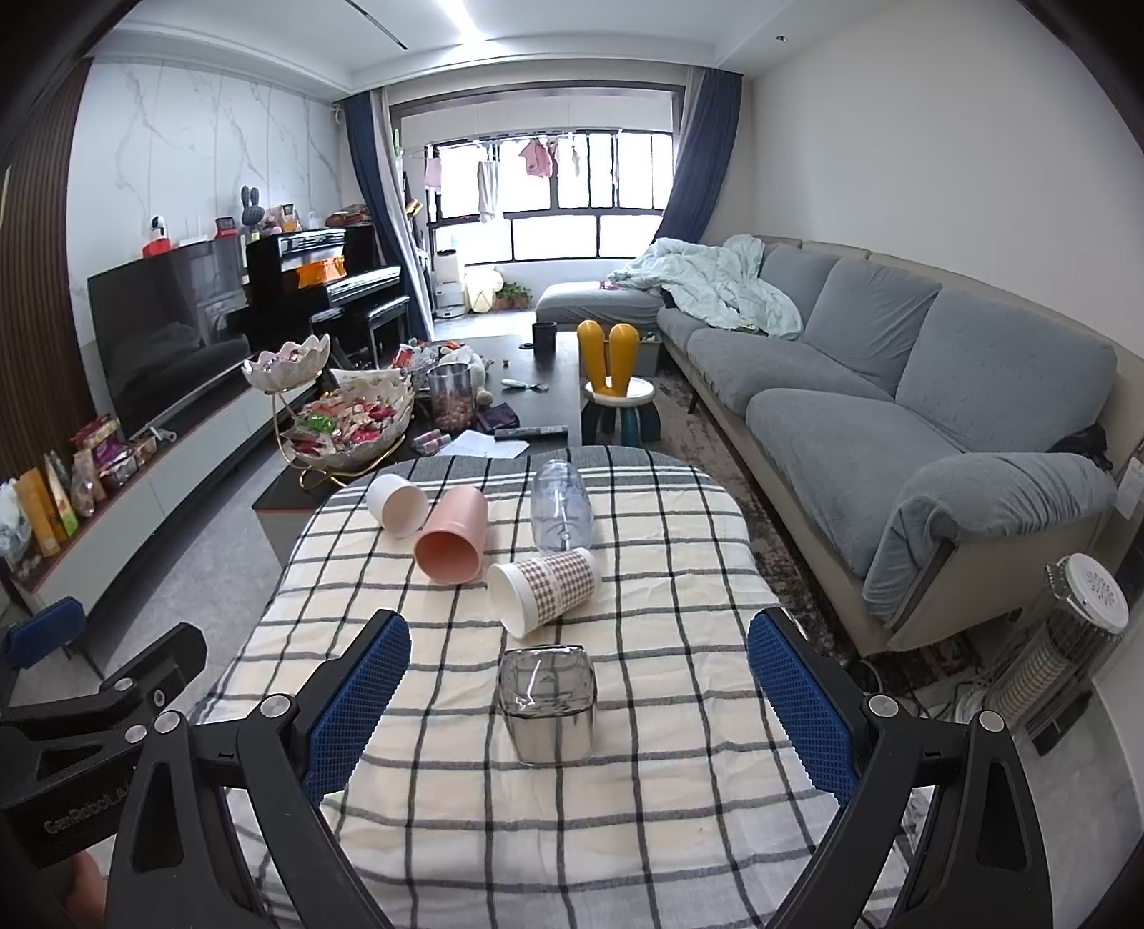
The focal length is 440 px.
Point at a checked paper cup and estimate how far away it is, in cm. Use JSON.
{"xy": [545, 588], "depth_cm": 38.8}
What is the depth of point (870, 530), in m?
0.678
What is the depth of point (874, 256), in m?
1.524
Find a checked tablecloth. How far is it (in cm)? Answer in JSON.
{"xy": [644, 822], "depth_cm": 25.2}
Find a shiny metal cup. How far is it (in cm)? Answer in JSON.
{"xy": [549, 702], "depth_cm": 25.7}
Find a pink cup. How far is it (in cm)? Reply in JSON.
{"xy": [452, 545], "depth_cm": 47.5}
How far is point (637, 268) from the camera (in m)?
2.812
